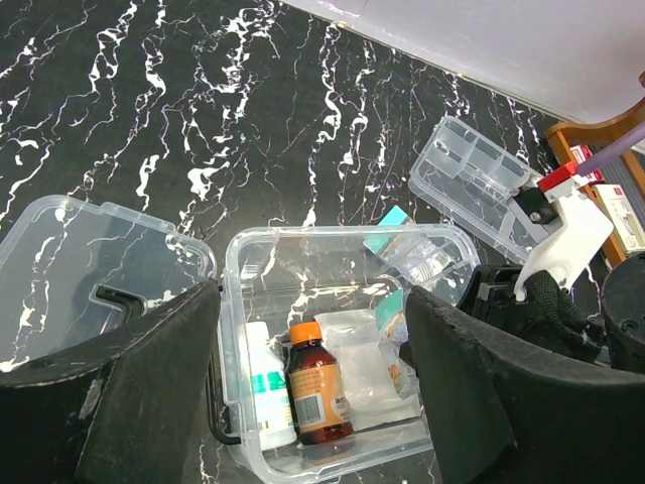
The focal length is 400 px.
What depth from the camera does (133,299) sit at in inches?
12.87

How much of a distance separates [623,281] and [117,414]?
0.589ft

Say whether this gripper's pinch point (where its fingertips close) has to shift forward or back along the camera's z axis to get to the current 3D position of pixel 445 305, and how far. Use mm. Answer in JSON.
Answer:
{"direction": "back", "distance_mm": 30}

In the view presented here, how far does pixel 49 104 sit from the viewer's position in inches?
15.61

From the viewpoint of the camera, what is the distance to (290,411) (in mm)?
320

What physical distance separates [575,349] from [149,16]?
1.842ft

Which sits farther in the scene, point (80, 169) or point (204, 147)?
point (204, 147)

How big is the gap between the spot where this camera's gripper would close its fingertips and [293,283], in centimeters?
25.8

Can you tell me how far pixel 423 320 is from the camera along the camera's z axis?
0.125 metres

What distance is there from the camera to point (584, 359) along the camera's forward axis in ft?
0.682

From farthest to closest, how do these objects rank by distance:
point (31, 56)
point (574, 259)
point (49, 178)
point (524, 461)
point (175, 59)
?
point (175, 59) > point (31, 56) > point (49, 178) > point (574, 259) > point (524, 461)

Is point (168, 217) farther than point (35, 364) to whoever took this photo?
Yes

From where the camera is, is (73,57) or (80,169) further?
(73,57)

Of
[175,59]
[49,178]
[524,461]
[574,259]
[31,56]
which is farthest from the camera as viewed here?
[175,59]

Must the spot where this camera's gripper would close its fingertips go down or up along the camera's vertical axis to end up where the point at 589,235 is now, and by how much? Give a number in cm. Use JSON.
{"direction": "up", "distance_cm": 2.4}

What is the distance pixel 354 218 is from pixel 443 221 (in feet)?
0.428

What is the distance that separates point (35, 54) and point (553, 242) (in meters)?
0.514

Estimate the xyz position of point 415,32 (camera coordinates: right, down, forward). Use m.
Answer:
(0.164, -0.346, 0.638)

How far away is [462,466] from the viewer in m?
0.093

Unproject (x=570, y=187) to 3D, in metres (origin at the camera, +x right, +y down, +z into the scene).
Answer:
(0.139, -0.031, 0.212)

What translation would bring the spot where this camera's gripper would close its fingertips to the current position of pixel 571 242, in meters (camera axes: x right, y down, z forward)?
(0.149, -0.020, 0.074)

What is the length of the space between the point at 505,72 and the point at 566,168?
573 mm

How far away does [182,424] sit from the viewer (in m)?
0.114

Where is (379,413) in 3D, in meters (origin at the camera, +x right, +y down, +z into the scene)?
(0.061, 0.160, 0.372)

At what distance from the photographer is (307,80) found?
53.5 cm

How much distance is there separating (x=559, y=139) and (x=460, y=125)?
201mm

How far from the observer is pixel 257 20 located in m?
0.552
